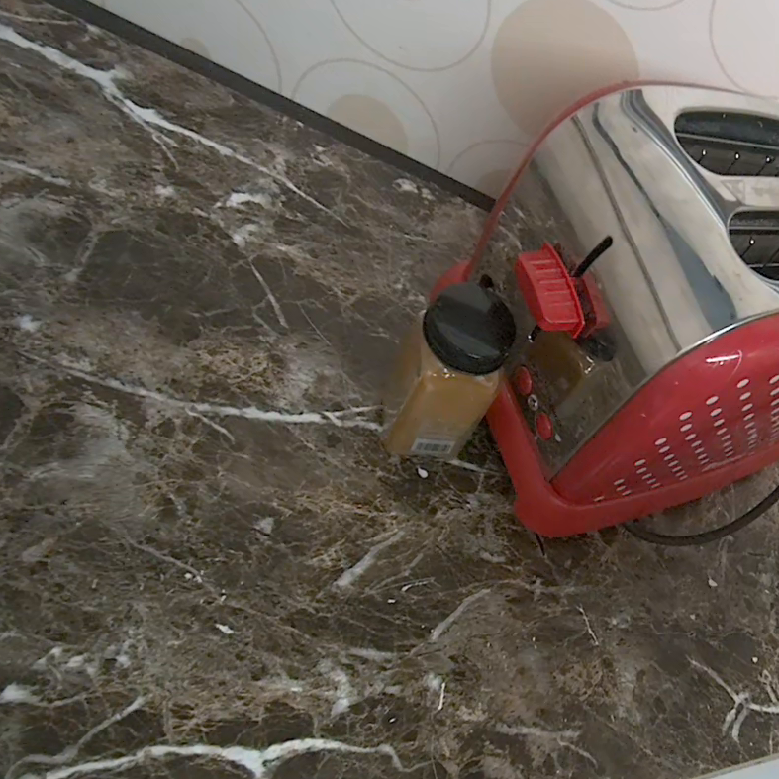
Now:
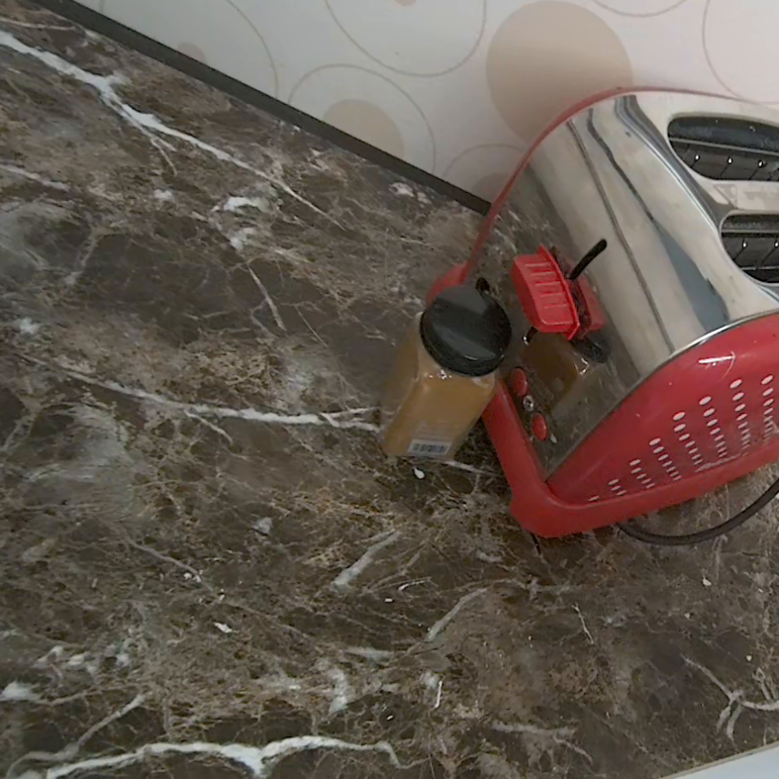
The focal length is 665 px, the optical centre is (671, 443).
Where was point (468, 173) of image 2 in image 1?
[472, 169]
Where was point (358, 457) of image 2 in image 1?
[361, 456]
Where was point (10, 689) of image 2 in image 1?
[9, 691]
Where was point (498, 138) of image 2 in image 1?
[502, 133]
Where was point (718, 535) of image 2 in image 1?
[724, 536]
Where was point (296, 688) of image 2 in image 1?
[298, 690]
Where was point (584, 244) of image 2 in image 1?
[589, 241]
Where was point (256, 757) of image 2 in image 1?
[257, 760]
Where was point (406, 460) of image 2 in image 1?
[409, 459]
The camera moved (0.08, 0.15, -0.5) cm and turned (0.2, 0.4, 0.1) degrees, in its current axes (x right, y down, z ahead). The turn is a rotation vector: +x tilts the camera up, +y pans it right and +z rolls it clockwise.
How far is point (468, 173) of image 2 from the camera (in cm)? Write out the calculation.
Same point in image 1: (472, 169)
Lens distortion: small, but non-square pixels can throw off triangulation
Depth by eye: about 53.5 cm
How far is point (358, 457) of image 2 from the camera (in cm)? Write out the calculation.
Same point in image 1: (361, 456)
Lens distortion: small
Without the rotation = (361, 456) rotated by (-0.2, -0.4, -0.1) degrees = (355, 459)
Shift in x = 355 - 358 = -3 px, too small to triangulate
Depth by eye: about 37.8 cm
